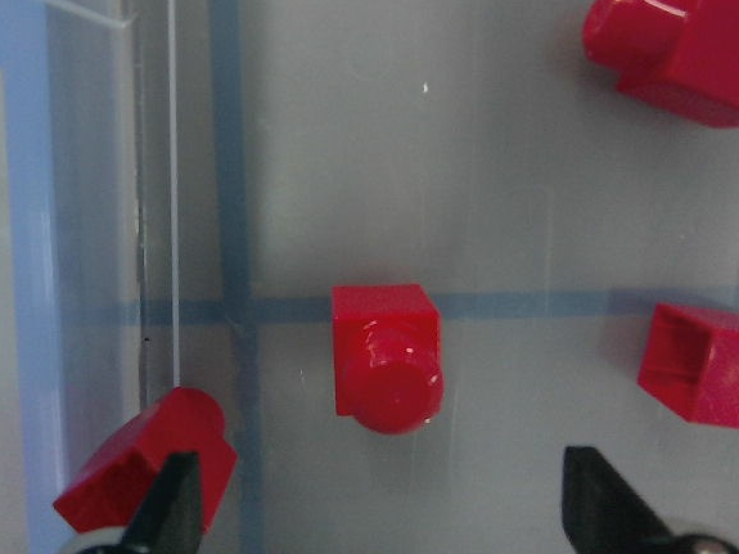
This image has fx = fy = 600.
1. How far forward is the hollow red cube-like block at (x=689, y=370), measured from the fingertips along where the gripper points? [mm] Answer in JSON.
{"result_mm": 34}
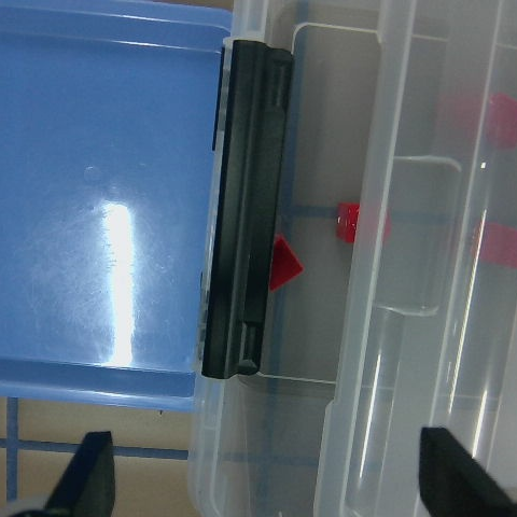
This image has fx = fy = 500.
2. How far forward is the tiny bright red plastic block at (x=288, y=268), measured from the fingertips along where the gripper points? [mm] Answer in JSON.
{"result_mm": 227}
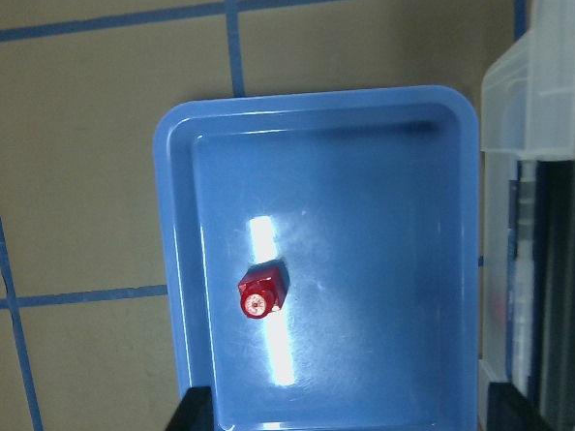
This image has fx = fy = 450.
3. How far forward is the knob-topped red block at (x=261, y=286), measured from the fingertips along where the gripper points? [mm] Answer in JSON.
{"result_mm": 198}
